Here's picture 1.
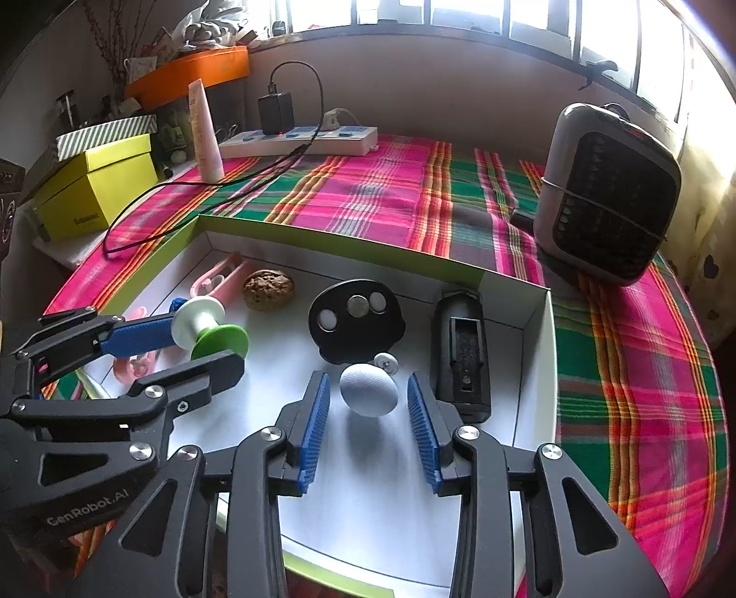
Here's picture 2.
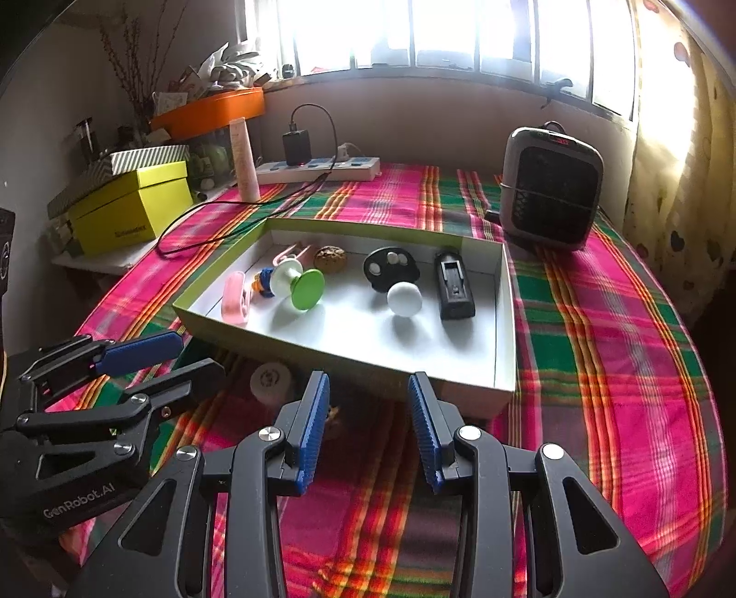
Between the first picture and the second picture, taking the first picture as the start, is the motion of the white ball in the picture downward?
No.
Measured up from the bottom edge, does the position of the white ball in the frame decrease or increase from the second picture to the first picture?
Decrease.
